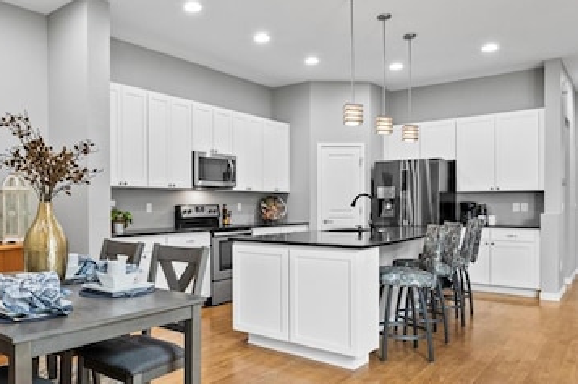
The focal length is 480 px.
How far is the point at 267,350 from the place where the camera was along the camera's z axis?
377cm

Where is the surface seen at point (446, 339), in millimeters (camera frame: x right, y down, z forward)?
(1284, 1250, 4232)

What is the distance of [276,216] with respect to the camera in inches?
278

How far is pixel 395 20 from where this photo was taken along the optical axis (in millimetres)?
4906

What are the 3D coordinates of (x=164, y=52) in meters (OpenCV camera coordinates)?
(-1.50, -1.65, 5.54)

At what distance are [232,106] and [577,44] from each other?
4.03 metres

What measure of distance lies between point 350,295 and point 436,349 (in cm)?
116

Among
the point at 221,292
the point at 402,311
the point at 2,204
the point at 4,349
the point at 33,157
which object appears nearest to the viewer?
the point at 4,349

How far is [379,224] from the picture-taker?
699cm

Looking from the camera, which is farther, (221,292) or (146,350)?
(221,292)

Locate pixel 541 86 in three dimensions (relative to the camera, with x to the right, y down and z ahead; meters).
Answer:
(3.19, -1.35, 6.86)

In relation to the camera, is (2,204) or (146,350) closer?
(146,350)

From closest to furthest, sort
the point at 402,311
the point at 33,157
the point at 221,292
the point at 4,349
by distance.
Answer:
the point at 4,349, the point at 33,157, the point at 402,311, the point at 221,292

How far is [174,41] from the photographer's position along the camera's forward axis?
516 centimetres

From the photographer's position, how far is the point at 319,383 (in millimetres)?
3157

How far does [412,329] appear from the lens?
15.0 feet

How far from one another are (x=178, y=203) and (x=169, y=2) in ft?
7.98

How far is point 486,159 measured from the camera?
23.1 feet

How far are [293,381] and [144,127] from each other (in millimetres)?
3009

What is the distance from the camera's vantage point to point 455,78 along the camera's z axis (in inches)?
289

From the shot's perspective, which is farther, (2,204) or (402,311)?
(402,311)

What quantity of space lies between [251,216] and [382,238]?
342cm

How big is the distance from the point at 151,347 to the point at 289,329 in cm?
163
